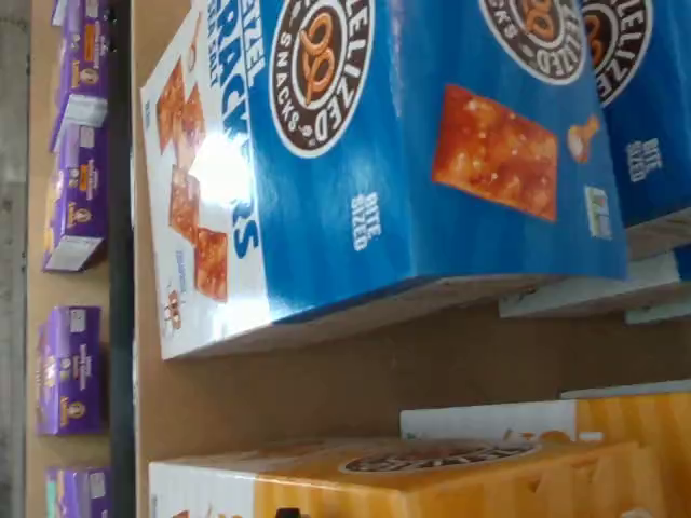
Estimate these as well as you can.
Along the camera's optical axis, how much farther is the tan board at <355, 379> than the blue-topped box at <432, 162>? Answer: 8.7 in
Determine whether the point at <640, 70> or the point at <157, 379> is closer to the camera. Answer: The point at <640, 70>
Work out how far the tan board at <355, 379> is from the blue-topped box at <432, 162>. Answer: 9.3 in
Is the point at <553, 422> farther from the camera than the point at <454, 432>, or is it the other way around? Answer: The point at <454, 432>
How far away does the point at <653, 290> sit from the point where this was shot? Answer: 13.4 in
Please compute the straight-line distance between the point at <203, 140> and the point at <640, 70>. Answer: 6.3 in
which of the point at <203, 140> and the point at <529, 321> does the camera see from farther away Answer: The point at <529, 321>
